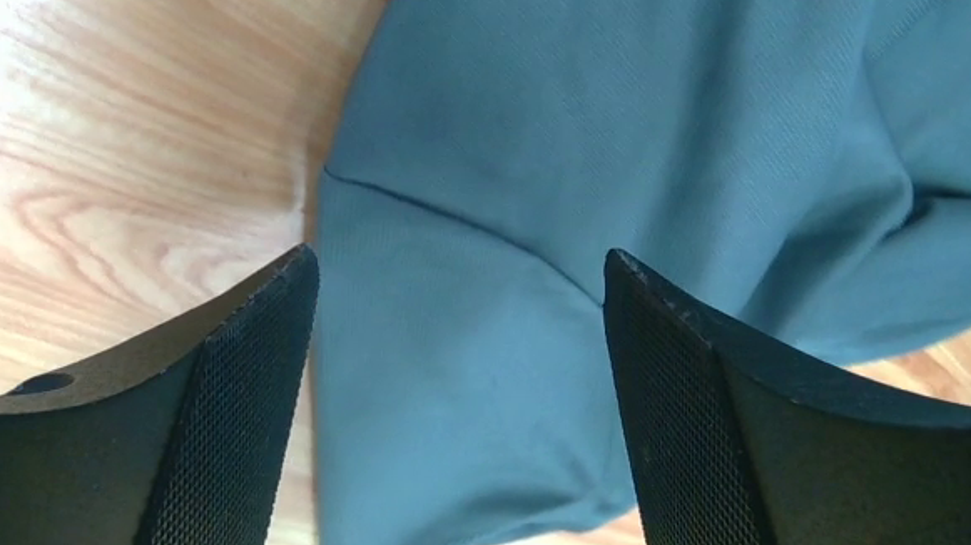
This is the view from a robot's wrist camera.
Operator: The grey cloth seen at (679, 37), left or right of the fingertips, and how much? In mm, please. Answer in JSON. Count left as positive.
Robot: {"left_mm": -59}
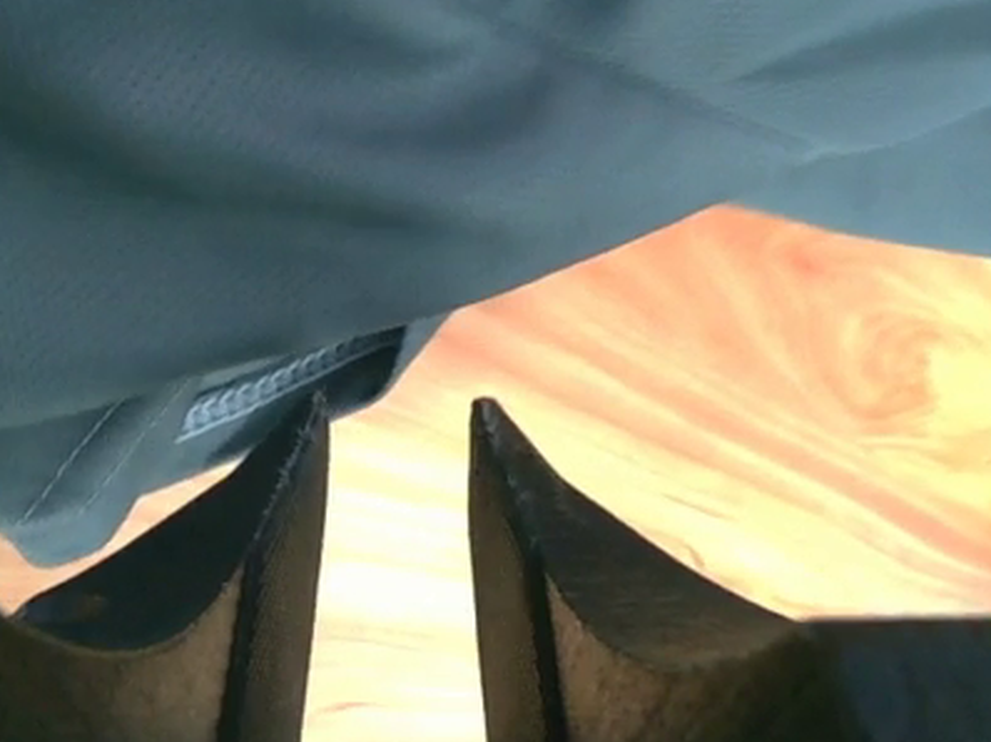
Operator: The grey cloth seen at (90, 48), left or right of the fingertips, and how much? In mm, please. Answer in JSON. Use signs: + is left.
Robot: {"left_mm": 33}
